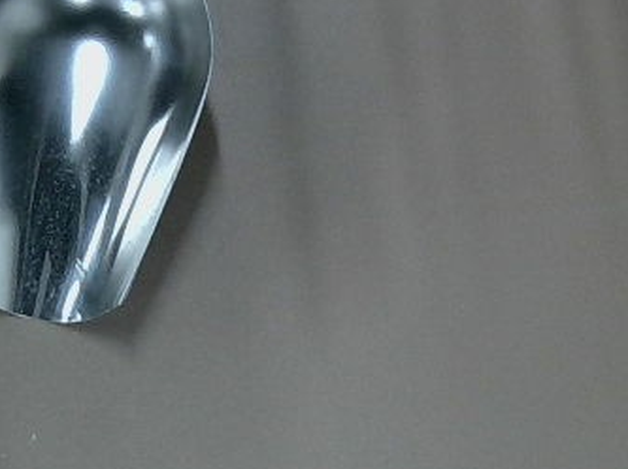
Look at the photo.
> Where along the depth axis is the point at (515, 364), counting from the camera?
The point at (515, 364) appears at a camera distance of 0.366 meters.
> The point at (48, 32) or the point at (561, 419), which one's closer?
Looking at the point at (561, 419) and the point at (48, 32), the camera sits closer to the point at (48, 32).
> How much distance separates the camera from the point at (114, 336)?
The point at (114, 336) has a depth from the camera of 0.336 meters.
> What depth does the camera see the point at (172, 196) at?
The point at (172, 196) has a depth from the camera of 0.348 meters.
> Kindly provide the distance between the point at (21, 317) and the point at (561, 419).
The segment joining the point at (21, 317) and the point at (561, 419) has a length of 0.222 meters.
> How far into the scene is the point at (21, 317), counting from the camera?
The distance from the camera to the point at (21, 317) is 0.329 meters.
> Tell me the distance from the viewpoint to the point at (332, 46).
The picture puts the point at (332, 46) at a depth of 0.368 meters.
